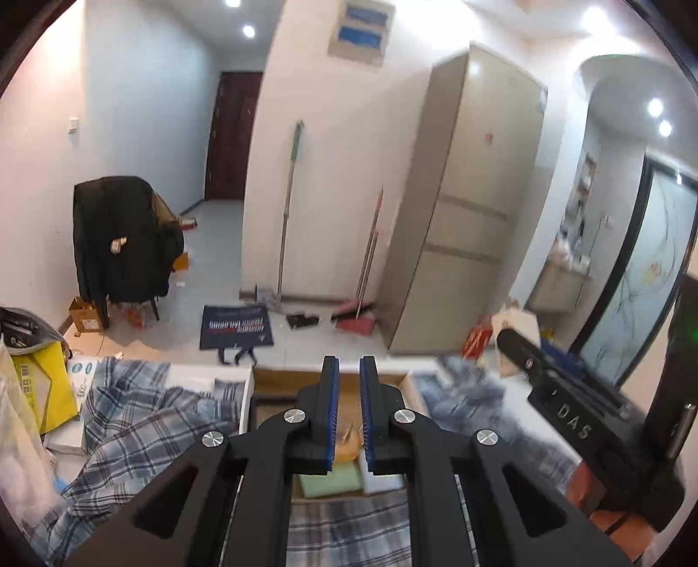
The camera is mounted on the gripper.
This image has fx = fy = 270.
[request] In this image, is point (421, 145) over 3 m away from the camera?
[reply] No
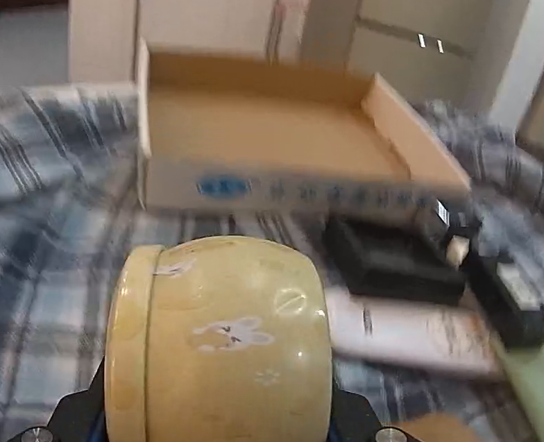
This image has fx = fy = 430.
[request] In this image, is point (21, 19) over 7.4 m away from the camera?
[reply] No
